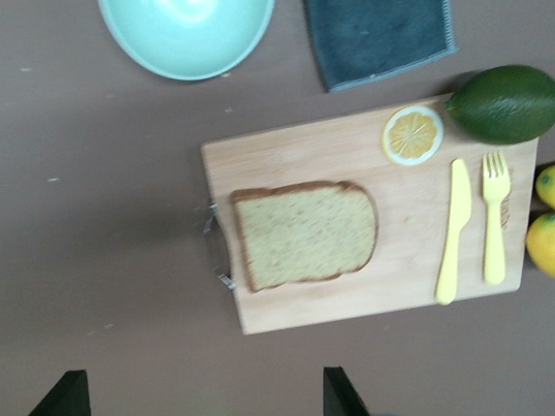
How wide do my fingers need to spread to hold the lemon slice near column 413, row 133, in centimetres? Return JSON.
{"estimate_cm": 5.9}
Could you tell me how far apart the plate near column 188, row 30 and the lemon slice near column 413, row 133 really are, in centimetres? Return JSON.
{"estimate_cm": 23.3}
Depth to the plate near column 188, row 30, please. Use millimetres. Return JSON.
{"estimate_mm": 346}
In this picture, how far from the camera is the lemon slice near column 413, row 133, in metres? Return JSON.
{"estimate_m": 0.387}
